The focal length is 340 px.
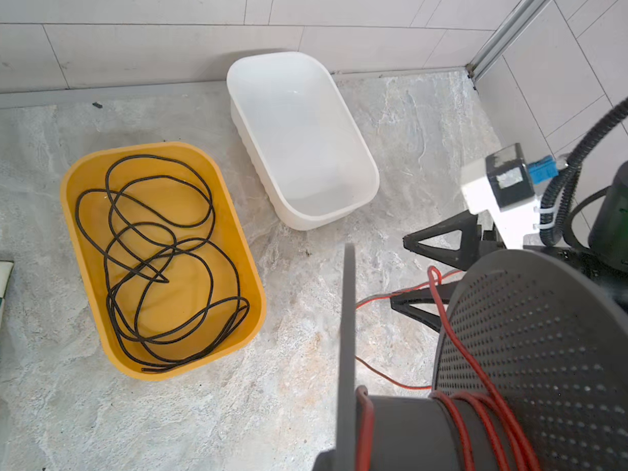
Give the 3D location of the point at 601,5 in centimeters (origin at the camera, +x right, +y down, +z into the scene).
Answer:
(50.3, -37.2, 60.5)

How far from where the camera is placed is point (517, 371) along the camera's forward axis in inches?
4.15

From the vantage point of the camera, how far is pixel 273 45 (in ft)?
1.893

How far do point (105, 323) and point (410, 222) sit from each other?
454 millimetres

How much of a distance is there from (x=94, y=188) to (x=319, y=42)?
0.407 m

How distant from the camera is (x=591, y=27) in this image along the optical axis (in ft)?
2.042

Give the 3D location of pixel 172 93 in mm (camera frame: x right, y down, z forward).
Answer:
(-203, -188, 533)

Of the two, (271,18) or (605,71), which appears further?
(605,71)

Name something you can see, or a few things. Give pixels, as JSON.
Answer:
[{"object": "black cable", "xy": [175, 341]}]

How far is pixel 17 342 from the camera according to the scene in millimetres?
368

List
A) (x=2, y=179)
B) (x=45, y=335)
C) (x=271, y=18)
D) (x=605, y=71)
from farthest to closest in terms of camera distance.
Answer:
1. (x=605, y=71)
2. (x=271, y=18)
3. (x=2, y=179)
4. (x=45, y=335)

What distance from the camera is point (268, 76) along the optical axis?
1.808 feet

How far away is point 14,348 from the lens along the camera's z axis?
366 millimetres

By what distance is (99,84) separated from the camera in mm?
521

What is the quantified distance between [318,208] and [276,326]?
0.182 meters

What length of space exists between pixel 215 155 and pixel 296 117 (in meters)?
0.148

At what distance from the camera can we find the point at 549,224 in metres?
0.253

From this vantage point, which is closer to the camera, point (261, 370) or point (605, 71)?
point (261, 370)
